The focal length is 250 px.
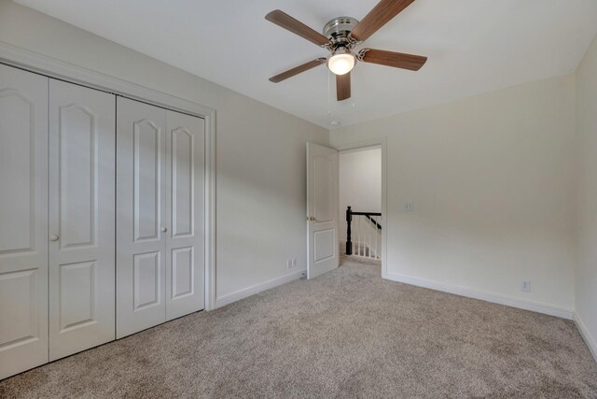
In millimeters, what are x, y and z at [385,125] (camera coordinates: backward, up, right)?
(-3641, 1088, 1288)

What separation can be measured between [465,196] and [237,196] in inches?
108

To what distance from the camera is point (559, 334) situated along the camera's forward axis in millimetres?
2137

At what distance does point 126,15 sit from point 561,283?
4.42 m

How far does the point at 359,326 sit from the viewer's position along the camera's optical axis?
230 cm

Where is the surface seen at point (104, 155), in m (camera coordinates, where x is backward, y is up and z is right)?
(-1.98, 0.35, -1.55)

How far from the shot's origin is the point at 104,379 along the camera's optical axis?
5.30 ft

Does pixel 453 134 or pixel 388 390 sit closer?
pixel 388 390

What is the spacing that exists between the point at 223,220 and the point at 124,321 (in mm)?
1214

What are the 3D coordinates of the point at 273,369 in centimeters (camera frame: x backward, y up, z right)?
(-172, -118, -17)

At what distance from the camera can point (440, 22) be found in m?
1.74

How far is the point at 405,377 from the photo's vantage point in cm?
164

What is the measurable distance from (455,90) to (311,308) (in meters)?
2.93

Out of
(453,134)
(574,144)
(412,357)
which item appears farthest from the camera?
(453,134)

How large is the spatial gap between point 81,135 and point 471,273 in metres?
4.12

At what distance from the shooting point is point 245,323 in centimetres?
234

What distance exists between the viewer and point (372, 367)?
5.69 feet

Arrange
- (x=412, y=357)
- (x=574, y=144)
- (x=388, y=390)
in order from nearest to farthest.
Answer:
(x=388, y=390) < (x=412, y=357) < (x=574, y=144)

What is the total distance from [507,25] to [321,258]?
3.22 m

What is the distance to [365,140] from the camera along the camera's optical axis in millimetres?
3855

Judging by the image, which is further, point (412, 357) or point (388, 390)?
point (412, 357)

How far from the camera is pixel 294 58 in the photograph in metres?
2.20

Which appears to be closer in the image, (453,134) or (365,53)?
(365,53)
